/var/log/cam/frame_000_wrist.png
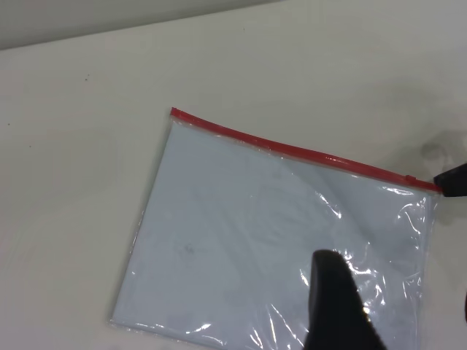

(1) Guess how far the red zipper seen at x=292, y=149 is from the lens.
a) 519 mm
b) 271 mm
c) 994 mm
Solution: a)
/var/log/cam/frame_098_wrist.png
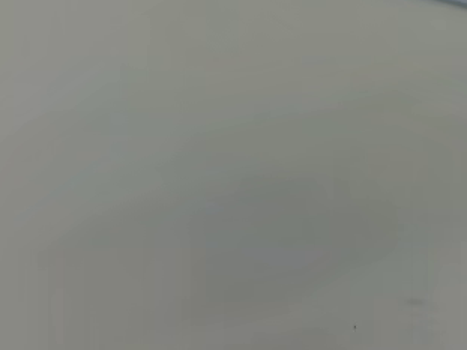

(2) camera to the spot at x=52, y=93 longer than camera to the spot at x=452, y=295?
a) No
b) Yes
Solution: b)
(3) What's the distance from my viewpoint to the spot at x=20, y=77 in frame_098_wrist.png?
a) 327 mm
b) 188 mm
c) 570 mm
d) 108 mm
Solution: c)
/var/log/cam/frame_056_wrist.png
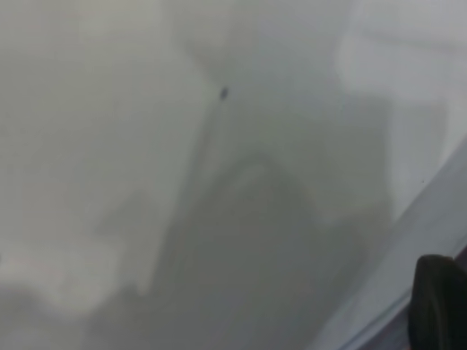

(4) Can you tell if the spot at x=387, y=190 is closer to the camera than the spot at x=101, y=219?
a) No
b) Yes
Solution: a)
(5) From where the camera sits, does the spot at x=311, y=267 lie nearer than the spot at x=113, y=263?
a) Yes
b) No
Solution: b)
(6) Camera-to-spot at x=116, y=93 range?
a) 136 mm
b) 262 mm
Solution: b)
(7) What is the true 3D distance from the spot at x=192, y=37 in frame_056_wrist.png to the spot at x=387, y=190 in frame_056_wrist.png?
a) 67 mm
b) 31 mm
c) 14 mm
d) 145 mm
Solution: d)
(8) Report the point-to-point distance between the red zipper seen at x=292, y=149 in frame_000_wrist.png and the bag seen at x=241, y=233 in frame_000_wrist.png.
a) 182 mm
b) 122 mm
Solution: b)
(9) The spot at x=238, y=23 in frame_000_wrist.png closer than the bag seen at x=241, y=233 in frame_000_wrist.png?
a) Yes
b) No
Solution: b)
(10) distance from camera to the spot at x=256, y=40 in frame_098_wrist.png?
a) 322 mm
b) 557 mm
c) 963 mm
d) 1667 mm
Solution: b)
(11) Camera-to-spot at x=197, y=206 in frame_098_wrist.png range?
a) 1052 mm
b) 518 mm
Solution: b)
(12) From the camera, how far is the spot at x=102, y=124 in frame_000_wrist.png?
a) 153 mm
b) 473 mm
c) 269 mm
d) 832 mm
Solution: b)
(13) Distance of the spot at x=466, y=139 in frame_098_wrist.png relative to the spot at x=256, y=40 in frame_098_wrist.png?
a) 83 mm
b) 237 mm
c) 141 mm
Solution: c)
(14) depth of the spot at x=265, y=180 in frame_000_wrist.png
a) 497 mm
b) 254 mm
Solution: a)
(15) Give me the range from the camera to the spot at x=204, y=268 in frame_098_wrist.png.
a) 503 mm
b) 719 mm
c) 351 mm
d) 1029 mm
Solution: a)
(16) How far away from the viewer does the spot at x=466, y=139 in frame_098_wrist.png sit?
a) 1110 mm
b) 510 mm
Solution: b)
